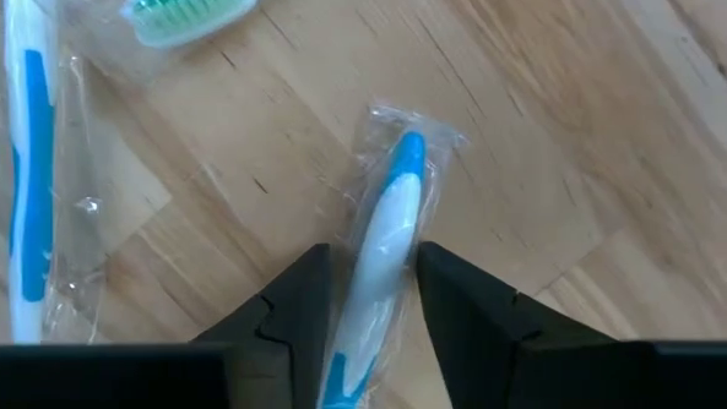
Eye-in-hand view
**Question:** Per the end effector's camera, does it need to go up or down to point at the green toothbrush at pixel [194, 0]? Answer in a sentence.
**Answer:** Go up to aim at the green toothbrush at pixel [194, 0].

**Question:** Give me the fingertip distance to the blue-and-white toothbrush at pixel [376, 281]. Measure in inches. Answer in a sentence.
**Answer:** The gap is 0.4 inches.

**Question:** Lateral shift needed to align the end effector with the green toothbrush at pixel [194, 0]? Measure in inches. Tell me briefly.
**Answer:** From here, 1.7 inches to the left.

